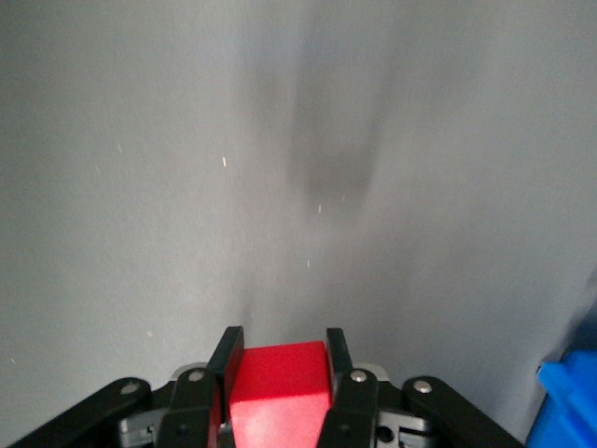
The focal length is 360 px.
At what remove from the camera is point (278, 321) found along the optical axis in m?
0.28

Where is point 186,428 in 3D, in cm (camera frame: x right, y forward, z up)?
(-2.8, 8.6, -4.9)

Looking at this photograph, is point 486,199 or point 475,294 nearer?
point 486,199

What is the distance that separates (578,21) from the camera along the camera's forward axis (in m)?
0.21

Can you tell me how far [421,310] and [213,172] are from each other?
0.19m

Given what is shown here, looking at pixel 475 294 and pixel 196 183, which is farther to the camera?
pixel 475 294

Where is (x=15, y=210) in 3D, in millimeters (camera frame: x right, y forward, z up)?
(-184, 231, 10)

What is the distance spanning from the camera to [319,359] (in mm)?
135

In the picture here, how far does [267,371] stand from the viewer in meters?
0.13

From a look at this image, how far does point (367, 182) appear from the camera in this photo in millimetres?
241

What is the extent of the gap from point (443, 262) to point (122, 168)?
0.757ft

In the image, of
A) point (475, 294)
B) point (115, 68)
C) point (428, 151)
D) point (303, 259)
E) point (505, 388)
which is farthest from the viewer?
point (505, 388)

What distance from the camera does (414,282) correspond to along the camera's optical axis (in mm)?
272

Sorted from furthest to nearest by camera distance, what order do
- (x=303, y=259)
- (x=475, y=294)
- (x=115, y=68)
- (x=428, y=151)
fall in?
(x=475, y=294), (x=303, y=259), (x=428, y=151), (x=115, y=68)

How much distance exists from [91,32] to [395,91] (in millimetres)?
177

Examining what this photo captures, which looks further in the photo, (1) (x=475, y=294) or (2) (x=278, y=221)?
(1) (x=475, y=294)

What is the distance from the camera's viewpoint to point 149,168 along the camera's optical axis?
0.23 meters

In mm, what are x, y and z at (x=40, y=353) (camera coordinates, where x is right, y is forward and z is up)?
(-198, 271, -97)

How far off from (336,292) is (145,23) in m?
0.21

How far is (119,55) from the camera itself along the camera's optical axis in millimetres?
203

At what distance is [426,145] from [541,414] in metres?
0.28

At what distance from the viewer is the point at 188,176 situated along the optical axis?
0.757 feet

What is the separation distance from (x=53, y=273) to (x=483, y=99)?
1.015ft
